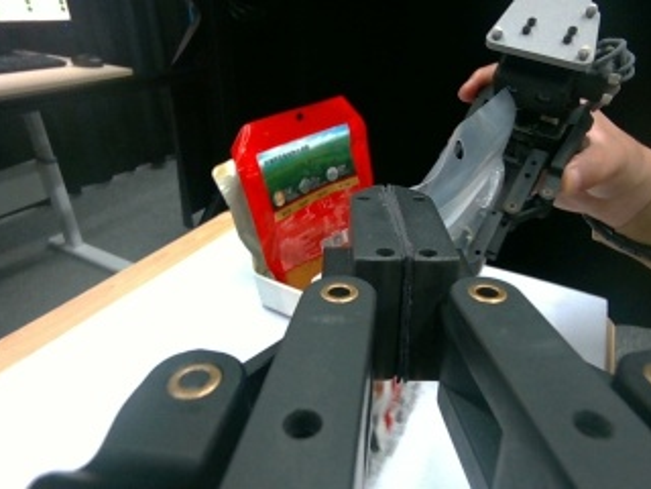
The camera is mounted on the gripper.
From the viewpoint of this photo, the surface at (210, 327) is 48 cm away.
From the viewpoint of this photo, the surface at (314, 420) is 5 cm away.
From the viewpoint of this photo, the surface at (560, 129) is 25 cm away.
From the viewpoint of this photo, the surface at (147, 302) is 52 cm away.
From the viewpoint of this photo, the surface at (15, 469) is 34 cm away.
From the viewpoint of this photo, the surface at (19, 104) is 109 cm away.
